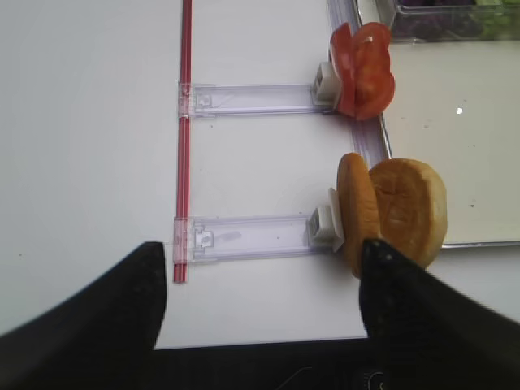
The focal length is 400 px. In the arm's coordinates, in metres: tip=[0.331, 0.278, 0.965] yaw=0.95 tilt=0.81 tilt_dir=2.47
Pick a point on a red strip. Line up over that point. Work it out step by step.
Red strip: at (183, 146)
Where the gripper would land: (244, 326)
Offset right in the picture ≈ -0.059 m
Offset up in the picture ≈ 0.157 m
Picture right, in the arm's axes = (cos(yaw), sin(yaw)) = (cos(0.95), sin(0.95)) = (0.582, 0.813)
Picture up, in the arm's axes = (-sin(yaw), cos(yaw)) = (-0.813, 0.582)
Move = offset right × picture right + offset up × picture up = -0.059 × (0.582, 0.813) + 0.157 × (-0.813, 0.582) = (-0.162, 0.043) m
New position = tip + move = (0.331, 0.278) + (-0.162, 0.043) = (0.169, 0.321) m
Length of the move = √((-0.162)² + 0.043²) = 0.168 m
Lined up before moving (within 0.02 m)? 0.168 ≥ 0.02, so no
